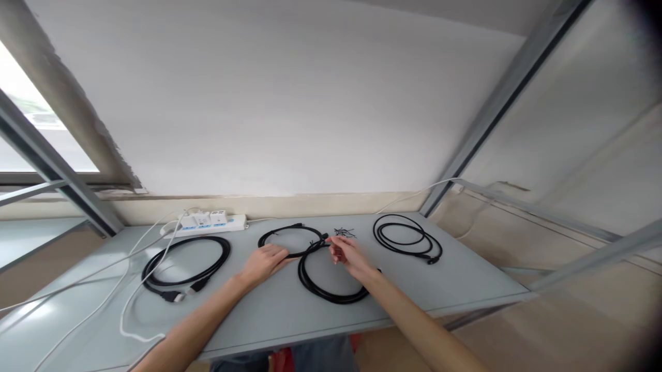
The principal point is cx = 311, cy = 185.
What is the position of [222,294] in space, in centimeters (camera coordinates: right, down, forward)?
(-17.1, 27.7, 31.4)

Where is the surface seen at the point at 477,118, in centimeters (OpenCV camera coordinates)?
(51.1, -27.5, 50.6)

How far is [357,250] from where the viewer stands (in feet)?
1.232

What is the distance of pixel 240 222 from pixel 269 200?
0.135 m

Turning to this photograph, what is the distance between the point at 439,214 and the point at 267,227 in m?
0.783

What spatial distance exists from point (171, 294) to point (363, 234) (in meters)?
0.519

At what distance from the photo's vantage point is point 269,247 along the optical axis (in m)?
0.384

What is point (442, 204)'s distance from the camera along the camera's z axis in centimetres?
75.4

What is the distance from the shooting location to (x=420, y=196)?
67.1cm

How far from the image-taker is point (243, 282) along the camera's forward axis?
1.111 ft

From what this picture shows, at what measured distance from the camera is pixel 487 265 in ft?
1.536

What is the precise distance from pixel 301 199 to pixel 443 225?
28.13 inches

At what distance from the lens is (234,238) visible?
51.2 centimetres

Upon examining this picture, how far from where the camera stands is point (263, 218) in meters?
0.627

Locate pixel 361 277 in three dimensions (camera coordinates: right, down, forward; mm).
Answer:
(104, 258, 348)

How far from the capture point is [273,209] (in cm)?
61.1

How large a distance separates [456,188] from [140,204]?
3.894ft
